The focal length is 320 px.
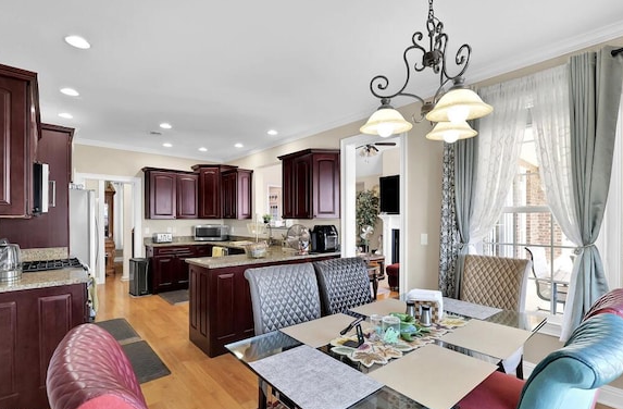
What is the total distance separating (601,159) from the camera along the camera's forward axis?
208cm

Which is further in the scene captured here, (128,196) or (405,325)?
(128,196)

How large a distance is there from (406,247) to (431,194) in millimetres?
655

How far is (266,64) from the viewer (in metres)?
2.74

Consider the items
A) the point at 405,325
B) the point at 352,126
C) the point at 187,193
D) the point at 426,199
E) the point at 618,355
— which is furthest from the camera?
the point at 187,193

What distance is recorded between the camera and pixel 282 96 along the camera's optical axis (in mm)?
3468

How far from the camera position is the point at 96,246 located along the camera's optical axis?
6.14 metres

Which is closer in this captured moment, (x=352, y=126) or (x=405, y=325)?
(x=405, y=325)

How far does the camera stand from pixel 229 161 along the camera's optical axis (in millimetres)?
6994

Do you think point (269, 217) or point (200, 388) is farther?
point (269, 217)

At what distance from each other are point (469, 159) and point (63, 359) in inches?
116

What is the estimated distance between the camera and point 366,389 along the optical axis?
1.09 meters

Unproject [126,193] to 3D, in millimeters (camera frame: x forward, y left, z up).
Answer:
(7124, 4036, 245)

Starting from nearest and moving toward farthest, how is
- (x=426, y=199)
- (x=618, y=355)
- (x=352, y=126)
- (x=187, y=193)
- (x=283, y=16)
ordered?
(x=618, y=355) < (x=283, y=16) < (x=426, y=199) < (x=352, y=126) < (x=187, y=193)

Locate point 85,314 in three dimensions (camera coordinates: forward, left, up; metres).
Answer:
(2.44, 1.70, -0.83)

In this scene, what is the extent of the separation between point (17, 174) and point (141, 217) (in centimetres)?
428

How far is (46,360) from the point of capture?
7.40 feet

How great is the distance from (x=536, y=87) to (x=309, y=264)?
2.28 metres

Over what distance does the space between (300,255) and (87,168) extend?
14.2 ft

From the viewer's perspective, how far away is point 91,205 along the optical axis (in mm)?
5940

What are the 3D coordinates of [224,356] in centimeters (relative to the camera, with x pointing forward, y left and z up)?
(310, 84, -148)

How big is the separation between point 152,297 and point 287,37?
4.89 m

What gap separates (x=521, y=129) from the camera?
2562mm
